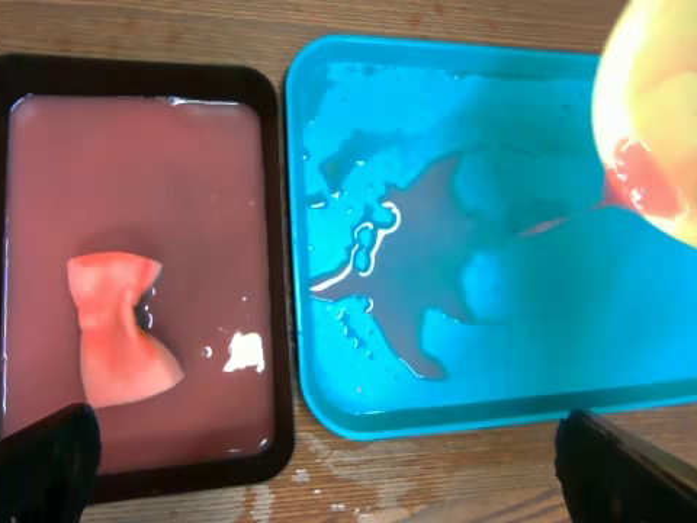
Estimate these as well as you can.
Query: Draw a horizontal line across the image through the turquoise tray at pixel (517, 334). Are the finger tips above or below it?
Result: Below
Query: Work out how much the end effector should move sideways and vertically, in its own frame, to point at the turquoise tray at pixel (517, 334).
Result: 0.151 m to the right, then 0.145 m down
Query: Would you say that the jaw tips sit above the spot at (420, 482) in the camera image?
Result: Yes
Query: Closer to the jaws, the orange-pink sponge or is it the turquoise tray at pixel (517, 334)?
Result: The orange-pink sponge
